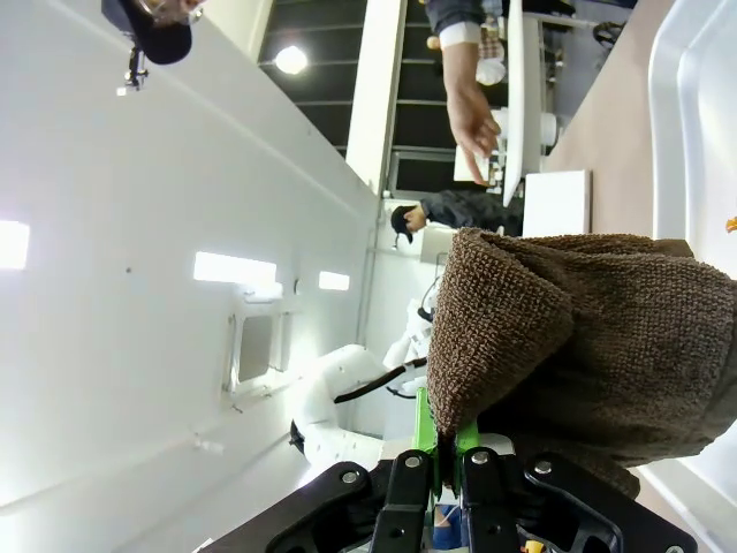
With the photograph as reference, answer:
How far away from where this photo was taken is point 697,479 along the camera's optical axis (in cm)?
18.1

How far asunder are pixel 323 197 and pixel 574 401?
4.234m

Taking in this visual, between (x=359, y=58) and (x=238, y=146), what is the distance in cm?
362.6

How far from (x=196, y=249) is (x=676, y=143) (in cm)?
249.4

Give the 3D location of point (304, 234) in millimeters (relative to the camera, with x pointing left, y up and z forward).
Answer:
(539, 512, 3890)

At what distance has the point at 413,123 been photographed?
5.879 m

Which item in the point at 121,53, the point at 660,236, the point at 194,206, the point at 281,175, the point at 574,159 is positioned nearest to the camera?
the point at 660,236

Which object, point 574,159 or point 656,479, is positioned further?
point 574,159

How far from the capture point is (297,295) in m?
3.844

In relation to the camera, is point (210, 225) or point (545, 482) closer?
point (545, 482)

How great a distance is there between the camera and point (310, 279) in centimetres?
408.5

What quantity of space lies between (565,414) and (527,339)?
32 mm

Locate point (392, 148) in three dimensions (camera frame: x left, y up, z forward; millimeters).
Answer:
(-445, 2090, 5985)

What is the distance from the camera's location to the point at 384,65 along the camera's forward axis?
17.612 ft

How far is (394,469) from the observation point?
3.71 inches

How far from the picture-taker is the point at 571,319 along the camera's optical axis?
10.4 cm

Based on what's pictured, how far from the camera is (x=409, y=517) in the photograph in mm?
78
